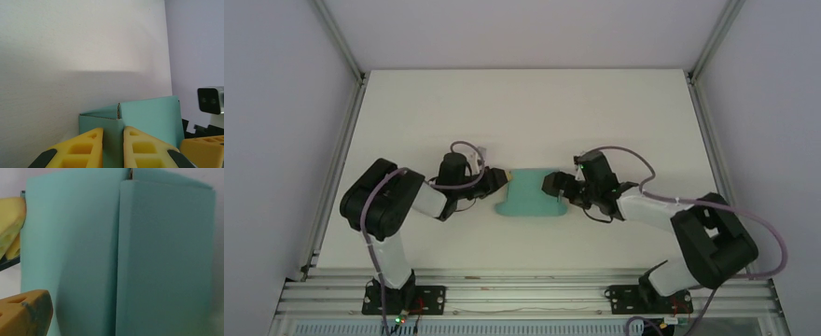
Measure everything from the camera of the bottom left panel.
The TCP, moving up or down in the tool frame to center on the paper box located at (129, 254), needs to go 0.03 metres up.
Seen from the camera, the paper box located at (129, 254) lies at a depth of 0.07 metres.
